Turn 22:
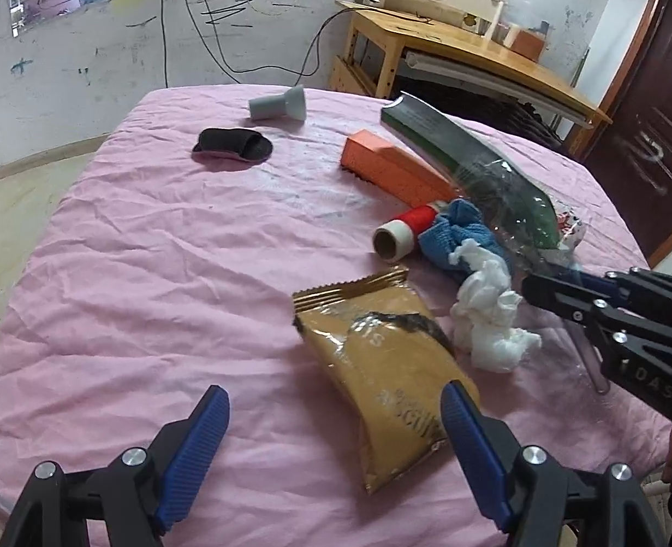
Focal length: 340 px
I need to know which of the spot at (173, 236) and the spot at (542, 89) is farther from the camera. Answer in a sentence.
The spot at (542, 89) lies farther out.
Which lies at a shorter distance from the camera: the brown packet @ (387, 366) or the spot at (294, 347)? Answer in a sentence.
The brown packet @ (387, 366) is in front.
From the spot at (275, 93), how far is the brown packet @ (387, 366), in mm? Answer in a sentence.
My estimate is 298 mm.
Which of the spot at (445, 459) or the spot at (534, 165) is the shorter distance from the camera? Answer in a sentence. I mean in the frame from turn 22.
The spot at (445, 459) is nearer the lens.
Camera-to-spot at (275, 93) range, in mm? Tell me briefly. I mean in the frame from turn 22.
Approximately 306 mm.
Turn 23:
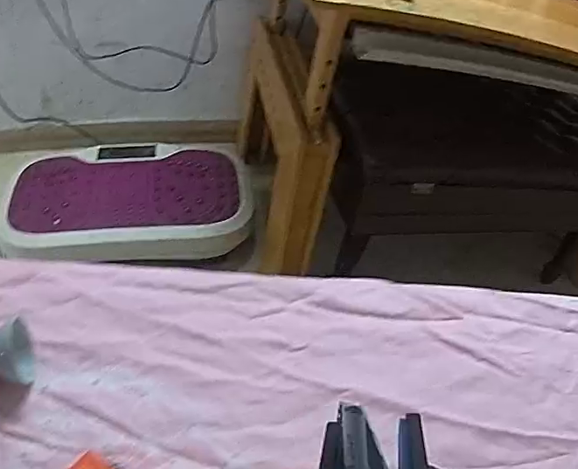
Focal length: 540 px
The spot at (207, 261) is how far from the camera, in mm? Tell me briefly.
1341 mm.
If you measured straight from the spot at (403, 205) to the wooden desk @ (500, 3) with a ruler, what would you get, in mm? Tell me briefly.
~503 mm
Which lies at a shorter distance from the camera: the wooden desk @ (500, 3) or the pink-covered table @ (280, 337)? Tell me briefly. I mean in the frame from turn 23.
Going with the pink-covered table.
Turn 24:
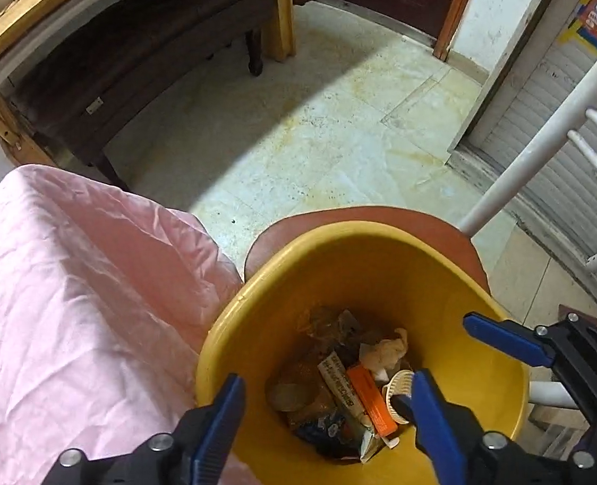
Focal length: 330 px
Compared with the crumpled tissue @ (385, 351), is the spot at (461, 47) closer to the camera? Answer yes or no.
No
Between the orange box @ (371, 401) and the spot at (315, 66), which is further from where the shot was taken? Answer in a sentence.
The spot at (315, 66) is deeper.
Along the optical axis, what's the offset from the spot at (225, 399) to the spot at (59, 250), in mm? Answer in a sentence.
It's 31 mm farther away.
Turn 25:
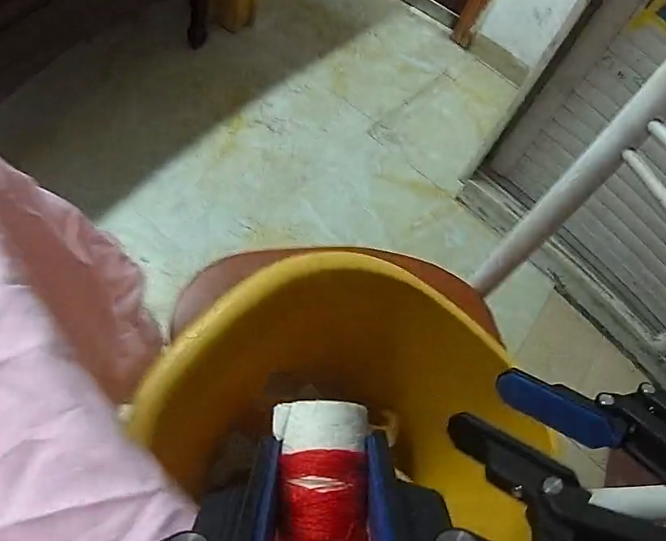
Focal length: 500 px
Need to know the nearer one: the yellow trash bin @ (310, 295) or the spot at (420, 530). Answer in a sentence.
The spot at (420, 530) is closest.
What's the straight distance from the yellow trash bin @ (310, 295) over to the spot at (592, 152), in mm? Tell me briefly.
Approximately 276 mm.
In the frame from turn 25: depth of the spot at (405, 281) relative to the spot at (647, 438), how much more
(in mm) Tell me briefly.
by 119 mm
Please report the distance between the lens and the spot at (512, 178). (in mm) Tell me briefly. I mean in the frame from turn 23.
Around 1065 mm.
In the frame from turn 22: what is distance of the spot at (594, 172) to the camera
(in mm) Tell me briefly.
1568 mm or so.
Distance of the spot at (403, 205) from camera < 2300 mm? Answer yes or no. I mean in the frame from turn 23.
Yes
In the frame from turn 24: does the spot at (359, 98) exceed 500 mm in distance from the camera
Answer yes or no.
Yes
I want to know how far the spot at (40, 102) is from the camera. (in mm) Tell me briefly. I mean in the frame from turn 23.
Roughly 1473 mm from the viewpoint.
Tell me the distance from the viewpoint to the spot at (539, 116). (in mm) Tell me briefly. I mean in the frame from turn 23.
Approximately 1232 mm.
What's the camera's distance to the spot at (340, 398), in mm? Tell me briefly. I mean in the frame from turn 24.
Close to 348 mm.
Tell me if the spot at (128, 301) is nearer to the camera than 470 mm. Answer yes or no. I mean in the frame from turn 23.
Yes
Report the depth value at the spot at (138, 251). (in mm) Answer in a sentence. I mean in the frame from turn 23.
The camera is 1242 mm from the spot at (138, 251).
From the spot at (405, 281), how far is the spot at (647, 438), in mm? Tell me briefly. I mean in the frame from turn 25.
Best guess: 157 mm.
